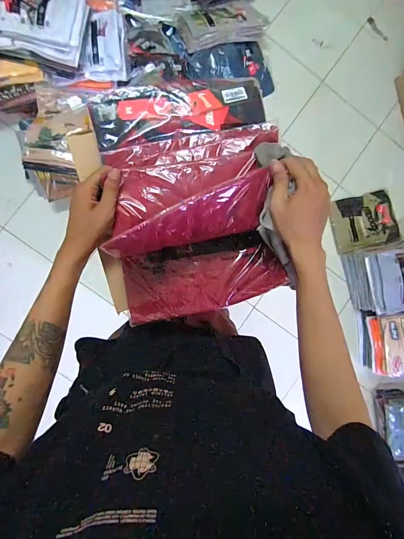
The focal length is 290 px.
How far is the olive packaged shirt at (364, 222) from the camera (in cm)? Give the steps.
Edge pixels: (331, 229), (394, 214)
Actual size: about 34.9 cm
Size in pixels = sqrt((394 - 331)^2 + (229 - 214)^2) = 65 px
Distance = focal length * actual size / size in pixels = 290 * 34.9 / 65 = 155.7 cm
